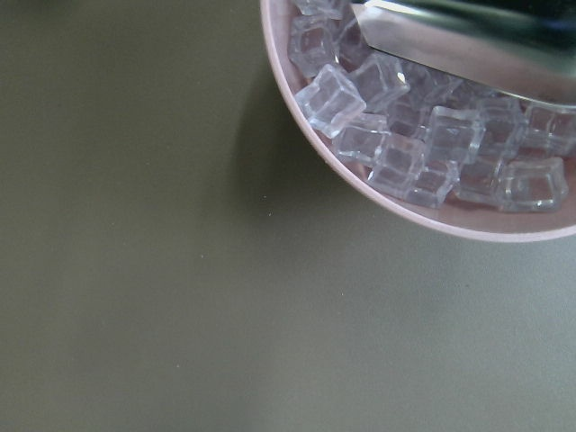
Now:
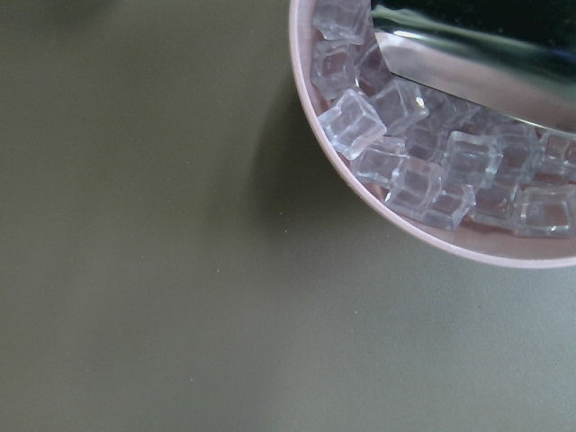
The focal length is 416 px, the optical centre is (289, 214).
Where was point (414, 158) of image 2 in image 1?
[396, 135]
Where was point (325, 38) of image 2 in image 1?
[303, 13]
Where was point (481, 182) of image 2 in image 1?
[464, 157]
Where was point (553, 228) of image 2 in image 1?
[539, 202]
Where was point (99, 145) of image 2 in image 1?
[77, 131]
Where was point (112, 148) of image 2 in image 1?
[90, 135]
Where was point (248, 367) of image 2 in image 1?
[236, 353]
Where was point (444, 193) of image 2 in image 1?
[426, 169]
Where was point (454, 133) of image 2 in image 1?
[436, 108]
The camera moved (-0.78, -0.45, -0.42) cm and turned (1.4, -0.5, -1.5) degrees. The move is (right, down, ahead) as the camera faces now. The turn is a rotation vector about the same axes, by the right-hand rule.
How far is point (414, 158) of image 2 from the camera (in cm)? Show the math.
In image 1: (396, 135)
Lens distortion: small
Without the rotation = (396, 135) rotated by (-1.4, 0.5, 1.5) degrees = (401, 148)
Disparity in x = 401 - 414 = -13 px
Pixels from centre = 401 - 289 = 112 px
Depth = (focal length * move right - pixels from centre * move ahead) / disparity = (416 * (-0.78) - 112 * (-0.42)) / (-13) = (-324.48 - (-47.04)) / (-13) = -277.44 / (-13) = 21.3 cm
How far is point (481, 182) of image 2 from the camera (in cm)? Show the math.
In image 1: (464, 157)
Lens distortion: small
Without the rotation = (464, 157) rotated by (-1.4, 0.5, 1.5) degrees = (469, 172)
Disparity in x = 469 - 481 = -12 px
Pixels from centre = 469 - 289 = 180 px
Depth = (focal length * move right - pixels from centre * move ahead) / disparity = (416 * (-0.78) - 180 * (-0.42)) / (-12) = (-324.48 - (-75.6)) / (-12) = -248.88 / (-12) = 20.7 cm
